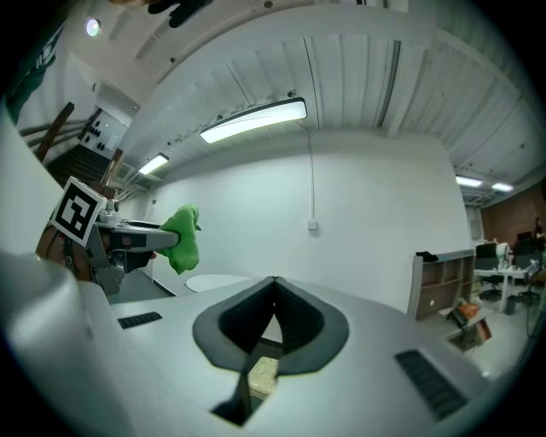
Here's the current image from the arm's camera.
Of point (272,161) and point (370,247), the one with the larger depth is point (272,161).
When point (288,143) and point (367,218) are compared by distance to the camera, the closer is point (367,218).
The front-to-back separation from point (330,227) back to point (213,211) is 21 inches.
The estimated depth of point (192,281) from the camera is 35 inches.
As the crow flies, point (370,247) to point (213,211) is 73 inches.
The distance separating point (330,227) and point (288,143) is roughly 46 inches.
